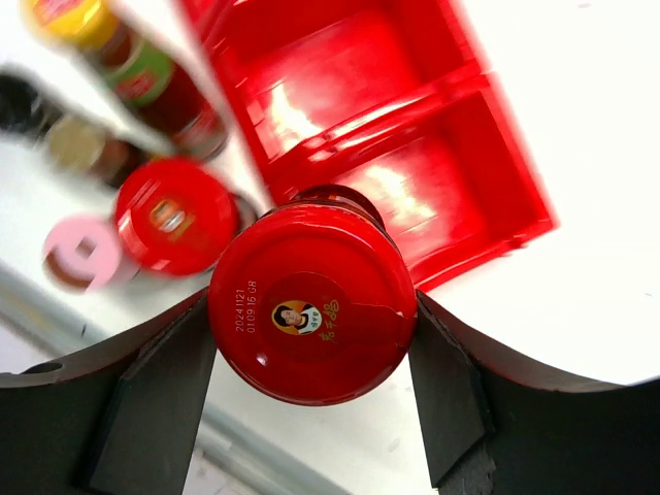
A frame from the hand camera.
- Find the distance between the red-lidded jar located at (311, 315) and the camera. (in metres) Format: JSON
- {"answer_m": 0.123}
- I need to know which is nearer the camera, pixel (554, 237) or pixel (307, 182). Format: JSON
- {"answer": "pixel (307, 182)"}
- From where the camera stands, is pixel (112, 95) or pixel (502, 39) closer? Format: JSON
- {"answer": "pixel (112, 95)"}
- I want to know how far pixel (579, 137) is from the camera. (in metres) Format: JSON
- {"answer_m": 0.362}
